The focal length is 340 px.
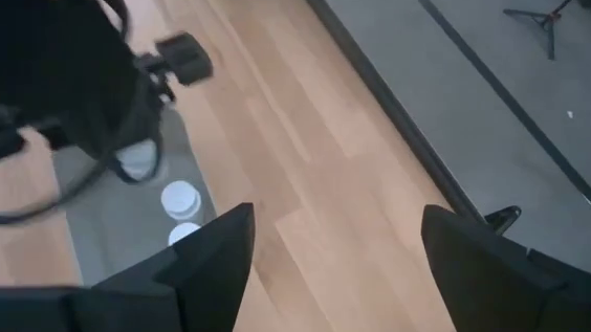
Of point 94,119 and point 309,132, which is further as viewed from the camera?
point 309,132

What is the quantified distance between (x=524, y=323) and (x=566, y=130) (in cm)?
218.1

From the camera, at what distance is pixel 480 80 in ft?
5.78

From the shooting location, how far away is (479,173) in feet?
5.06

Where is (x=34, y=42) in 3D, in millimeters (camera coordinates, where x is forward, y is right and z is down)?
(157, -119, -56)

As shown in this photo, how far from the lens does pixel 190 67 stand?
0.30 metres

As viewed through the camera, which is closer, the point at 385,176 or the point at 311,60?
the point at 385,176

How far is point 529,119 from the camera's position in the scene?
67.43 inches

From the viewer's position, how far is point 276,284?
43.0cm

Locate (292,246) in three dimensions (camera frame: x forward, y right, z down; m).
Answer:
(0.450, -0.003, 0.106)

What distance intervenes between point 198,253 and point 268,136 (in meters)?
0.44

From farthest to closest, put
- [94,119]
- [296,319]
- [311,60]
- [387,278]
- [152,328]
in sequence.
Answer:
[311,60] → [387,278] → [296,319] → [94,119] → [152,328]

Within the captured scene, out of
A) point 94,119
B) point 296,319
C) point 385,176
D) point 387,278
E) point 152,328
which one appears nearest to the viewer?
point 152,328

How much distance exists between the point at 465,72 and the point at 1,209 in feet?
6.33

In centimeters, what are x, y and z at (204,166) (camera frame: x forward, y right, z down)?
(47.3, -12.4, 0.0)

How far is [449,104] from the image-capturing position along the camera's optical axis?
5.473 feet

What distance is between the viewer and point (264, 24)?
22.80 inches

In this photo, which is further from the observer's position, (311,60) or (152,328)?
(311,60)

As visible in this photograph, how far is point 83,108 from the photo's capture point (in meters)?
0.20

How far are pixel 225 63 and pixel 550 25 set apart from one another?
223.8cm

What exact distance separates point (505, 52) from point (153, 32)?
1993 millimetres

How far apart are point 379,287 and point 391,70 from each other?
57.02 inches

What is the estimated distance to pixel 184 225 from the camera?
0.37 m
